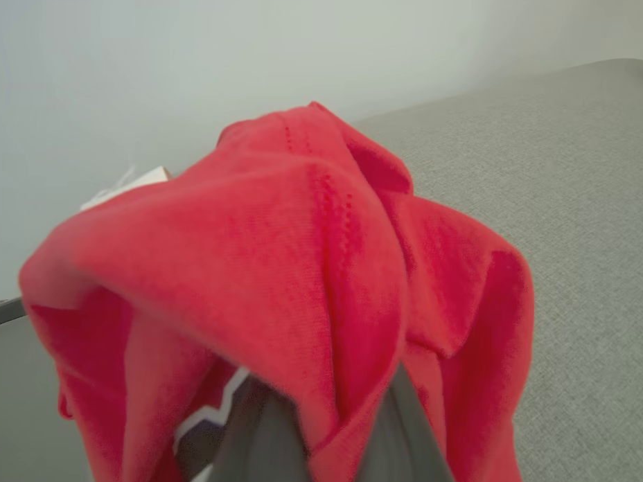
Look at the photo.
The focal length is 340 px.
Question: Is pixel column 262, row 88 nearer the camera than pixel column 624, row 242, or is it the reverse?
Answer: pixel column 624, row 242

